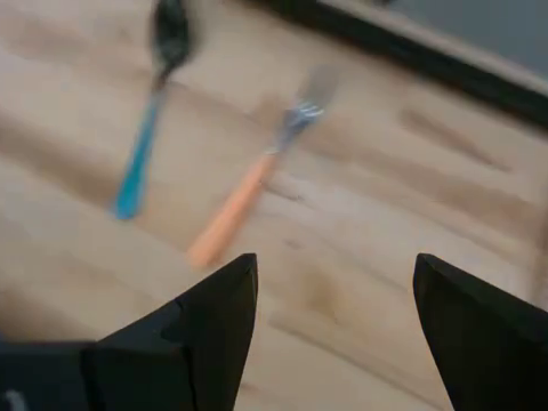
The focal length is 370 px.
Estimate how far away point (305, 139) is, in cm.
31.8
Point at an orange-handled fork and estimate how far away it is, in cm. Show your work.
Pixel: (210, 244)
Endpoints: (196, 266), (332, 71)
Span in pixels = √((332 − 196)² + (266 − 71)²) = 238 px
Physical span ≈ 20.7 cm
Depth = focal length × physical span ÷ span in pixels = 370 × 20.7 ÷ 238 = 32.2 cm
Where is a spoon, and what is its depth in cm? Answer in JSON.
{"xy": [169, 41], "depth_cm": 32.9}
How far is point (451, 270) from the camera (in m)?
0.09
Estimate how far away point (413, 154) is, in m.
0.31
